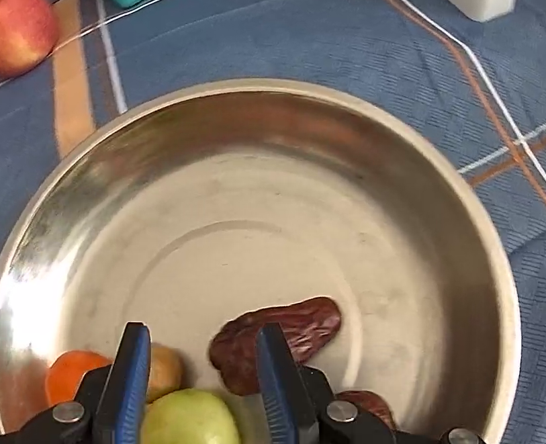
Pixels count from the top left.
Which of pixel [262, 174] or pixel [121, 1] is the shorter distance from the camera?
pixel [262, 174]

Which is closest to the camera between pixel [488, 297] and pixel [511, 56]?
pixel [488, 297]

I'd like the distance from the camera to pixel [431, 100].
20.7 cm

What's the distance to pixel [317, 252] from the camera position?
18.9 cm

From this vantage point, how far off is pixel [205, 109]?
19.6 cm

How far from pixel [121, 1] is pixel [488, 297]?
31.5 cm

